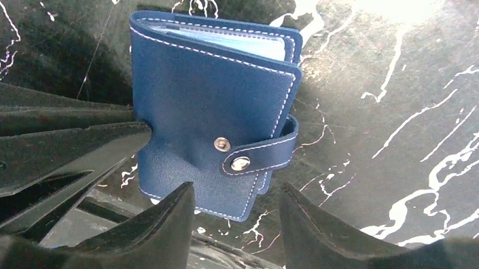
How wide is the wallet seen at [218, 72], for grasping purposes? around 8.3 centimeters
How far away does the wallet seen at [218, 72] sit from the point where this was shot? around 12.8 centimeters
